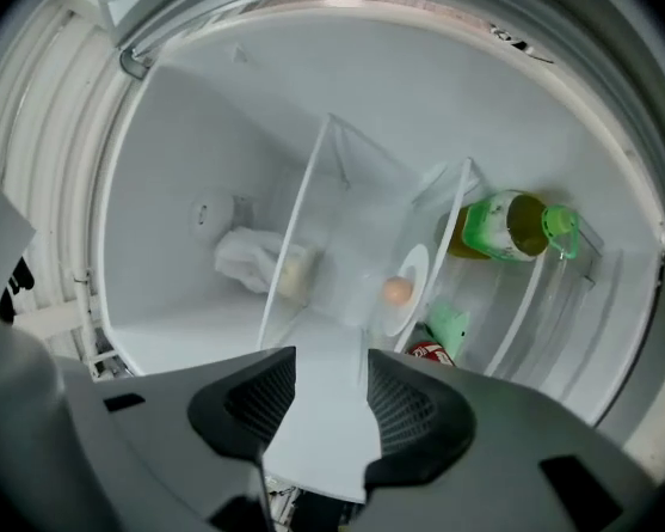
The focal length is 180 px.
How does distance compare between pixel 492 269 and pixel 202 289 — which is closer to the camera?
pixel 202 289

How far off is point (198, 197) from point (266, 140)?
0.666 feet

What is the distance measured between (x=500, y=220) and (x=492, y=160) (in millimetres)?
81

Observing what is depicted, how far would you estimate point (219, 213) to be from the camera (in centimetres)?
33.8

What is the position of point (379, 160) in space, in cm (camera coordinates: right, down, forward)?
(8.7, -19.9, 30.7)

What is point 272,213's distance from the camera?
0.52 meters

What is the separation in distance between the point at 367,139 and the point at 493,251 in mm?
271

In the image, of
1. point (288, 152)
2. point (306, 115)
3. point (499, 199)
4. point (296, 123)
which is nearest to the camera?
point (499, 199)

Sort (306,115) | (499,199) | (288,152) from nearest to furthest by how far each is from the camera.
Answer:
(499,199) → (306,115) → (288,152)

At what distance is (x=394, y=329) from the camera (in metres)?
0.24

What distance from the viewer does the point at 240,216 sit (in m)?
0.40

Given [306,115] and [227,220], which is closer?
[306,115]

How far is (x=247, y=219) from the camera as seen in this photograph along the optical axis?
1.413 feet

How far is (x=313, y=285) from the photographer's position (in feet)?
1.77

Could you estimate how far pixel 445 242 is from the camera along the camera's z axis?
0.21 metres

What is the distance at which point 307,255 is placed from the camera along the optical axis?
0.40 meters

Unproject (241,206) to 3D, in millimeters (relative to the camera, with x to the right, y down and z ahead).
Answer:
(-217, -143, 395)

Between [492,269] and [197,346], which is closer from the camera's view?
[197,346]

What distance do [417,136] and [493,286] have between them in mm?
468

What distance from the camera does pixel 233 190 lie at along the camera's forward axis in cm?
35.3

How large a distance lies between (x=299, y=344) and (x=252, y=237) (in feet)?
0.82

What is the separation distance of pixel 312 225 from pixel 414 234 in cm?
29.1

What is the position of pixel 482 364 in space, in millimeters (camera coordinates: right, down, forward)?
(405, 266, 365)
